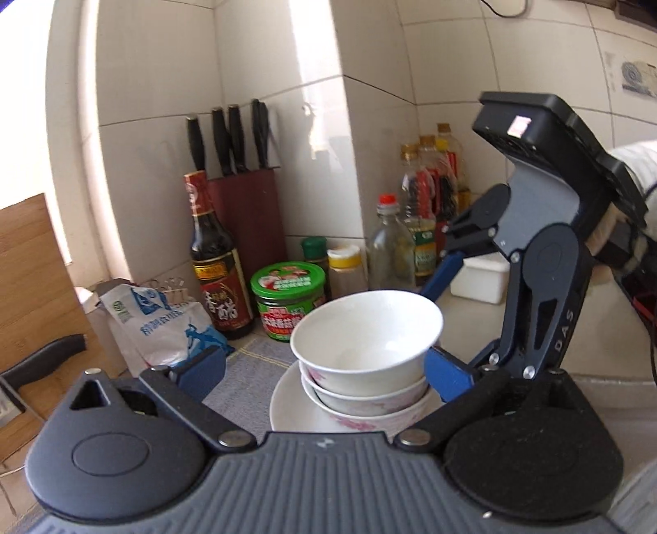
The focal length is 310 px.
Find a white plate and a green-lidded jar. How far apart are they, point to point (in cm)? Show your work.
White plate: pixel (292, 412), depth ≈ 25.6 cm
Green-lidded jar: pixel (288, 290), depth ≈ 39.5 cm
Gap across the image ≈ 10.5 cm
Depth gap = 39.5 - 25.6 = 13.9 cm
Straight-line distance = √(gap across the image² + depth gap²) = √(10.5² + 13.9²) = 17.4 cm
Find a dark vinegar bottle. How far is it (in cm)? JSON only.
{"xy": [215, 258], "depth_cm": 39.3}
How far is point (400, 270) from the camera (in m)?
0.404
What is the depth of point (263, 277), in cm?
43.4
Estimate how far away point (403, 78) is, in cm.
61.4
